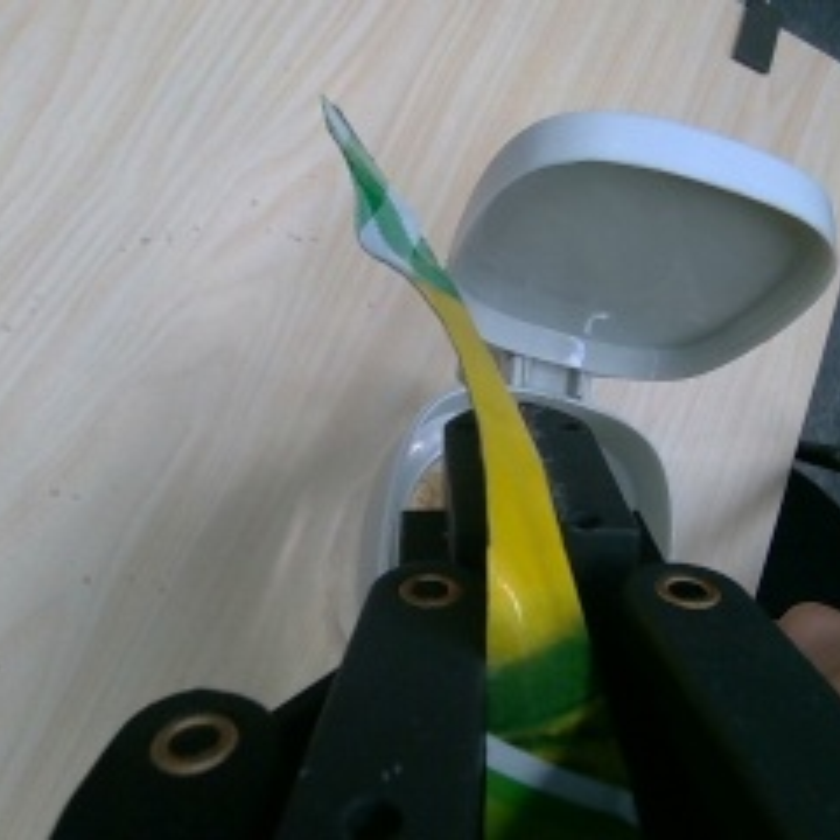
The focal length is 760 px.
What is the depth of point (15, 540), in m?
0.253
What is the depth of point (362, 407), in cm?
29.4
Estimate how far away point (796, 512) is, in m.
0.448
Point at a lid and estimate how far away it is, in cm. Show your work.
Position in the image: (642, 253)
Edge pixels: (471, 205), (816, 295)
Size in the image = sqrt((816 - 471)^2 + (295 - 205)^2) = 357 px
Physical size: about 7.4 cm
Depth = focal length * physical size / size in the image = 760 * 7.4 / 357 = 15.8 cm
